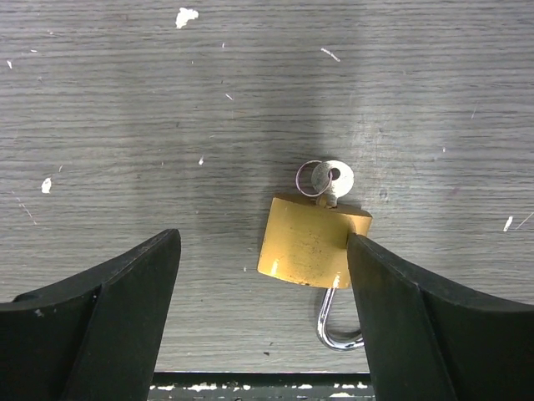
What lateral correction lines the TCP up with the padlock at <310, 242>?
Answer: About 0.022 m right.
